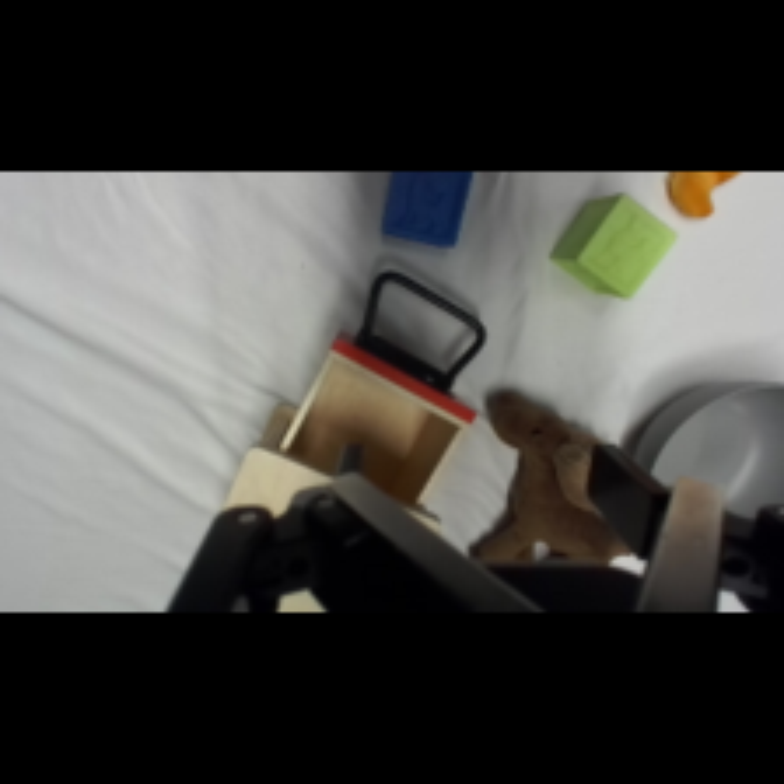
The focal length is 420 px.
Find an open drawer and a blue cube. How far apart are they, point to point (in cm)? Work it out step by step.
Open drawer: pixel (376, 435), depth: about 39.9 cm
Blue cube: pixel (428, 204), depth: about 30.2 cm
Gap across the image: about 17.9 cm
Depth gap = 39.9 - 30.2 = 9.7 cm
Straight-line distance = sqrt(gap across the image^2 + depth gap^2) = sqrt(17.9^2 + 9.7^2) = 20.4 cm
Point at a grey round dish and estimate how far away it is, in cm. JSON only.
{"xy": [719, 439], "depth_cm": 42.1}
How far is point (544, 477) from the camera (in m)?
0.376
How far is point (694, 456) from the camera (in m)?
0.425
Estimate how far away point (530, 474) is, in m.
0.385
